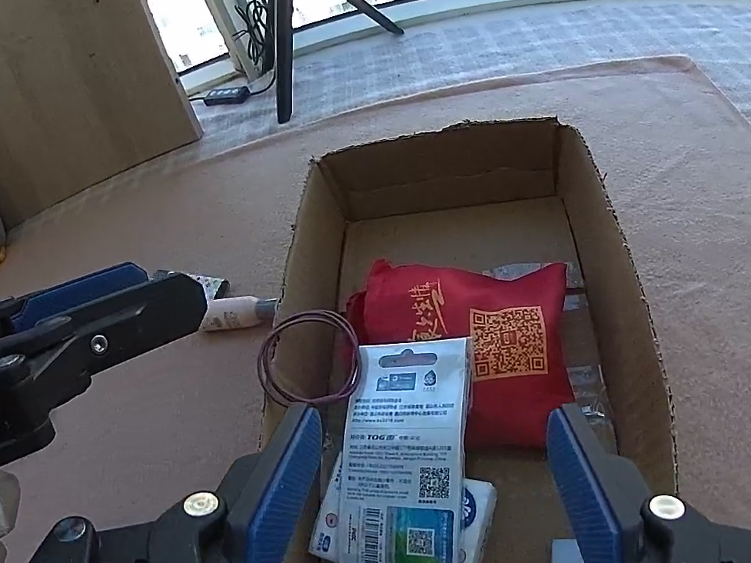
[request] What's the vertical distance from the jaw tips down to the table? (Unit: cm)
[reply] 12.0 centimetres.
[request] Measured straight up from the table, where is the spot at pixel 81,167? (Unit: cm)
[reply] 3.0 centimetres.
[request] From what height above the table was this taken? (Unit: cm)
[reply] 24.5 centimetres.
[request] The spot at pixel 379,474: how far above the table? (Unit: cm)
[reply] 4.6 centimetres.
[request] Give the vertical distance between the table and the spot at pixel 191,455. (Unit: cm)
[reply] 0.0 centimetres.
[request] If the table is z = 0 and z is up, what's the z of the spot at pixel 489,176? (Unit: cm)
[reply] 2.7 centimetres.
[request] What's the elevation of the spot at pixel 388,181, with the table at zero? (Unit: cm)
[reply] 3.4 centimetres.
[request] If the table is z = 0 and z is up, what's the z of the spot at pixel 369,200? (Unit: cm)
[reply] 2.2 centimetres.
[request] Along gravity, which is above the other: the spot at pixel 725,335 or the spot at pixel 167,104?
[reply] The spot at pixel 167,104.
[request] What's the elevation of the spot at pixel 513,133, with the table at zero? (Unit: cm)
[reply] 5.8 centimetres.
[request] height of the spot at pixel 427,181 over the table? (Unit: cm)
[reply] 3.0 centimetres.
